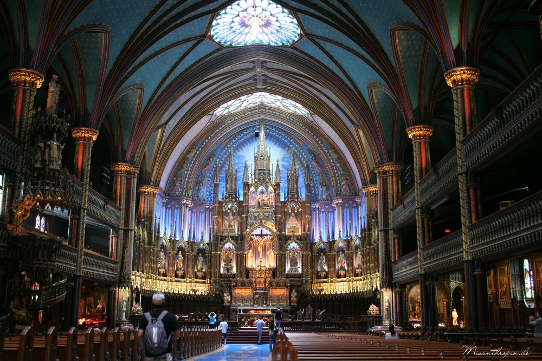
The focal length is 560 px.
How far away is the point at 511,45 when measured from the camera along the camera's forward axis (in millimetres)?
23469

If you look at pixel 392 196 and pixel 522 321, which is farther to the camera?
pixel 392 196

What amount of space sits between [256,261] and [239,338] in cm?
1063

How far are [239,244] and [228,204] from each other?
295cm

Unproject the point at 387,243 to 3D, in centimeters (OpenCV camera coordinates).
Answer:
(598, 322, 2883)

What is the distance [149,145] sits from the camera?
3341 cm

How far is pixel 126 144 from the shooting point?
2886cm

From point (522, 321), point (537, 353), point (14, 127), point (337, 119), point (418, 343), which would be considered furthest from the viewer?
point (337, 119)

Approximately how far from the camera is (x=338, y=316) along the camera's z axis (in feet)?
111

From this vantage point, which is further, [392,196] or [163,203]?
[163,203]

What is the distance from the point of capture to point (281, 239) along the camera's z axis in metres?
37.5

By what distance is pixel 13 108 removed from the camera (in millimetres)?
18000

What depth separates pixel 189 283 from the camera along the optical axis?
36.3 meters

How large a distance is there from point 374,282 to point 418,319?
3.03 meters

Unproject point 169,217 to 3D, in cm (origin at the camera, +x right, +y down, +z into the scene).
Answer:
(-675, 245, 3744)

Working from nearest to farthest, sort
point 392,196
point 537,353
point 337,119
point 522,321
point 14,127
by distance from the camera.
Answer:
point 537,353 → point 14,127 → point 522,321 → point 392,196 → point 337,119

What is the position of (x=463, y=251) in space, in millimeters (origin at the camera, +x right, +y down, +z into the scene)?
(6115, 2253, 17875)

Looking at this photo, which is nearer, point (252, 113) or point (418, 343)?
point (418, 343)

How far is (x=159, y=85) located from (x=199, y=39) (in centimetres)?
309

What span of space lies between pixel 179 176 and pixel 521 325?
2376 cm

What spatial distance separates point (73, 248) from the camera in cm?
2180

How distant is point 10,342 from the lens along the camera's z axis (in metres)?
8.95

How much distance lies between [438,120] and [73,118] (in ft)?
65.1
